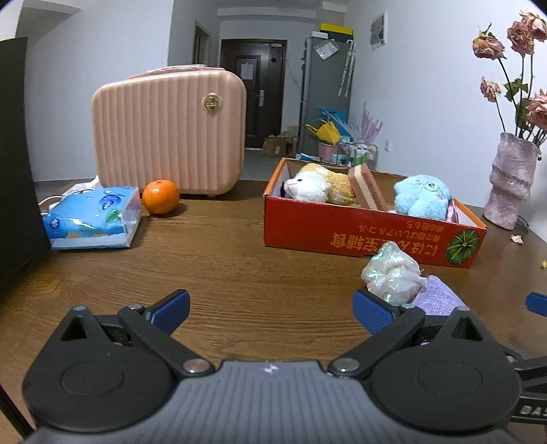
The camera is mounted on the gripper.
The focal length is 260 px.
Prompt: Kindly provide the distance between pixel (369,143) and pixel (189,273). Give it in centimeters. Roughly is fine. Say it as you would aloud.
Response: two hundred nineteen centimetres

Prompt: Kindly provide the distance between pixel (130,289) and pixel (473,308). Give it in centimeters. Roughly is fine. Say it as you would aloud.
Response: forty centimetres

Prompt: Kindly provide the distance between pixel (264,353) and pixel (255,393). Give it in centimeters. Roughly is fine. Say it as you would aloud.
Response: sixteen centimetres

